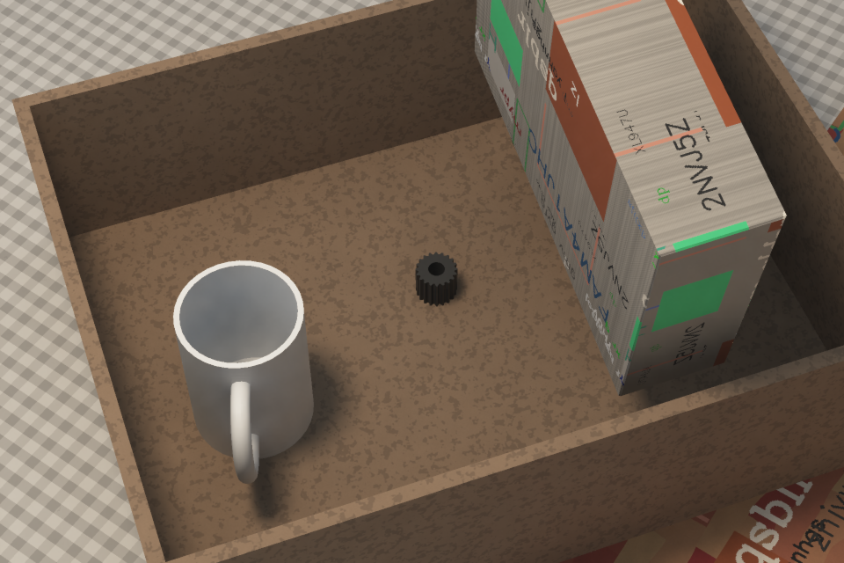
| depth difference (the mug at <245, 331> farther than the box at <635, 174>) | 8 inches |
| sensor-to-spot at <169, 189> distance | 39 inches |
| Euclidean distance the spot at <588, 544> to the mug at <245, 331> | 9 inches |
